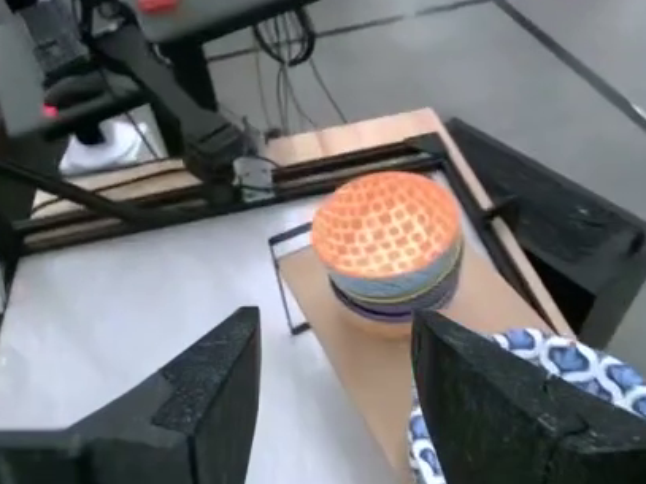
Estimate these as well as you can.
(1) What's the actual width across the bowls, in inches? Roughly is fine. Tell me briefly.
Solution: 5 in
(2) Let me know the depth of the bowls. In inches, please. Roughly is fine. Tell me briefly.
Solution: Roughly 16 in from the viewpoint.
